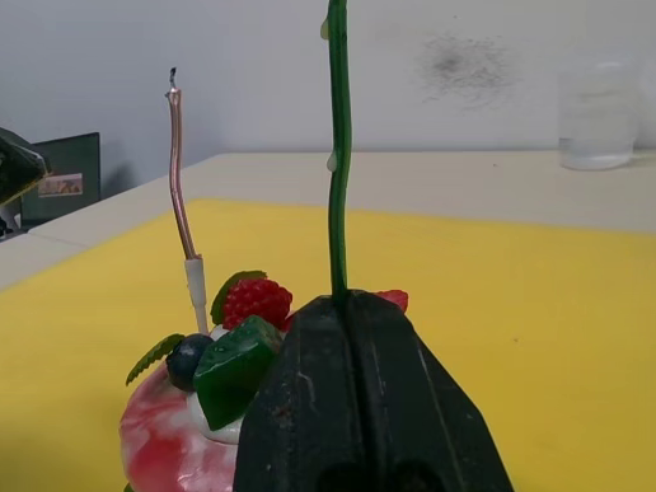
camera depth of the spot at (357, 370) ... 2.8 inches.
Distance (the spot at (224, 420), the spot at (420, 399)) ... 2.5 inches.
farther from viewpoint the spot at (9, 287) vs the spot at (420, 399) ... The spot at (9, 287).
the spot at (254, 404) camera range ... 2.6 inches.
measured depth of the spot at (224, 420) ... 4.5 inches.
the spot at (251, 351) distance to camera ... 4.5 inches.
the spot at (267, 319) distance from lens ... 5.4 inches.
